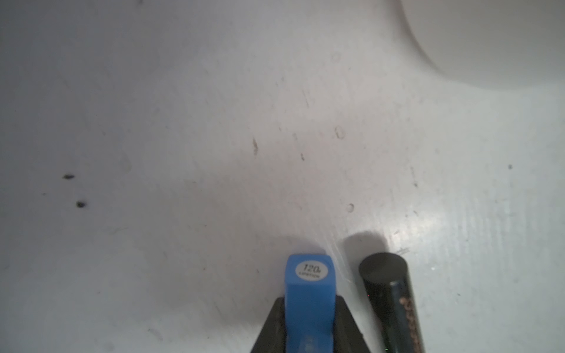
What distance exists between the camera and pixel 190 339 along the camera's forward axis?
10.0 centimetres

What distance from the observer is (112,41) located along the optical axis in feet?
0.235

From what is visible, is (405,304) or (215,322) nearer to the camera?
(405,304)

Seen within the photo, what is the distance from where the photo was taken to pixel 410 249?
0.297 ft

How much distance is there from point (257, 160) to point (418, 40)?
72 millimetres

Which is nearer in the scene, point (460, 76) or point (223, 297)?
point (460, 76)

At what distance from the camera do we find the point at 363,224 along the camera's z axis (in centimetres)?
8.8

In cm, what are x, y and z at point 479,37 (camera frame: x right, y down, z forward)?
(6.3, -5.1, 7.0)

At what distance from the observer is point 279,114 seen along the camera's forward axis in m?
0.077

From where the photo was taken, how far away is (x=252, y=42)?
72 millimetres

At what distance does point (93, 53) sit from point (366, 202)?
0.117 m

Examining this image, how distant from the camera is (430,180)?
83mm

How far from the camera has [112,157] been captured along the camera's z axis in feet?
0.263

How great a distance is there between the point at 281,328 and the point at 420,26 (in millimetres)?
114

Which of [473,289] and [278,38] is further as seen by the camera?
[473,289]

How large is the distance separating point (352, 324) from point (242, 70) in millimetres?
96

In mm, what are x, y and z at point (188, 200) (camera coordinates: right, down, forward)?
(-48, 4, 85)

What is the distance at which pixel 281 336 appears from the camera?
2.86 inches

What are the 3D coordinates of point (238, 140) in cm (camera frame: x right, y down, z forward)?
(-2.5, -1.8, 7.9)

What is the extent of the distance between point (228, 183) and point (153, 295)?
65mm

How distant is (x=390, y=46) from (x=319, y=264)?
0.269ft
